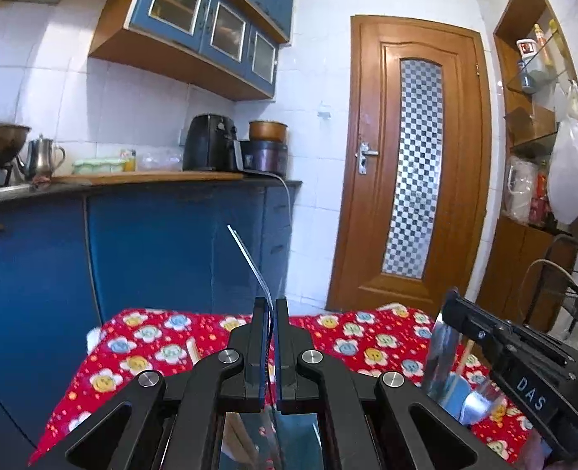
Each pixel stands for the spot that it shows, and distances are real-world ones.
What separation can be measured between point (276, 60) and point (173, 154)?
920 mm

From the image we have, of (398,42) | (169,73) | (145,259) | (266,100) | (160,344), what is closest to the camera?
(160,344)

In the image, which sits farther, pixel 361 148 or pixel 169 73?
pixel 361 148

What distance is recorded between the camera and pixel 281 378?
73 mm

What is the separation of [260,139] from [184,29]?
0.74 meters

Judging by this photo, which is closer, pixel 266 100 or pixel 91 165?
pixel 91 165

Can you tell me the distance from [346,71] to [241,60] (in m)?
0.63

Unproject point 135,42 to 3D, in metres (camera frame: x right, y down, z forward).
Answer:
(-0.546, -0.714, 0.619)

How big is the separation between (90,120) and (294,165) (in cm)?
115.8

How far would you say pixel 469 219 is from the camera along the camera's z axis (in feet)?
3.93

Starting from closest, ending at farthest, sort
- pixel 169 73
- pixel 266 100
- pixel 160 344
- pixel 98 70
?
pixel 160 344, pixel 98 70, pixel 169 73, pixel 266 100

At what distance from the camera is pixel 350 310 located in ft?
5.06

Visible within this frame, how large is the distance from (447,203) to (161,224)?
1379 millimetres

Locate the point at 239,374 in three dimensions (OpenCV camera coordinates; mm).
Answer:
(-16, 45, 74)

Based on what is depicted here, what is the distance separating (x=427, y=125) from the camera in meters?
1.20

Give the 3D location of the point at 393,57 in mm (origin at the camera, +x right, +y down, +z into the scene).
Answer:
(636, -1040, 1172)

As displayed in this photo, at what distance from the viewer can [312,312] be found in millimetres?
1590

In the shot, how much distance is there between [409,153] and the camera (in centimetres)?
127.6

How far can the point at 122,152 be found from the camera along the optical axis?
911 mm

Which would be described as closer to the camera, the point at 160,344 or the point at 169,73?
the point at 160,344

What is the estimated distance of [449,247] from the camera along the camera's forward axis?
127.1cm

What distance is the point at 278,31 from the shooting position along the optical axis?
1214 mm

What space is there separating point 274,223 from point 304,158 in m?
0.47
